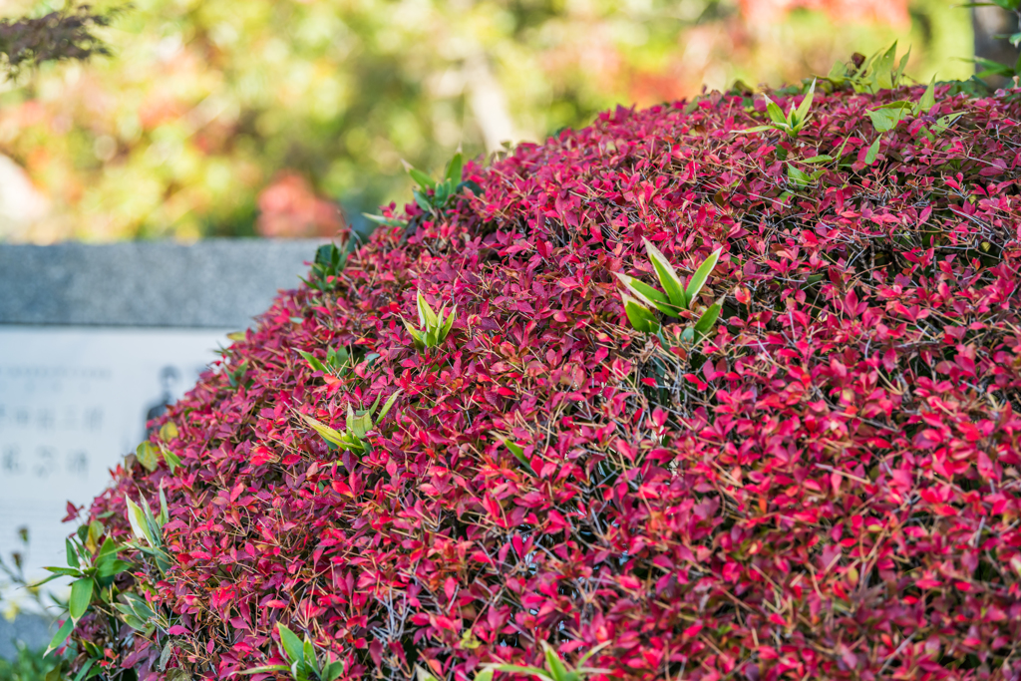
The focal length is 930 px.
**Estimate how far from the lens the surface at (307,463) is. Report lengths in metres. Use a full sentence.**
The camera is separated from the surface at (307,463) by 0.947 m.

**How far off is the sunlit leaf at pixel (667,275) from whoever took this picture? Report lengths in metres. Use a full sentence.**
The z-distance from the camera to the sunlit leaf at pixel (667,275) is 0.847 m.

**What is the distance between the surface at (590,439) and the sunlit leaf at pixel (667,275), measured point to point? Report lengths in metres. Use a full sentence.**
The straight-line distance between the surface at (590,439) and the sunlit leaf at pixel (667,275) is 0.164 m.

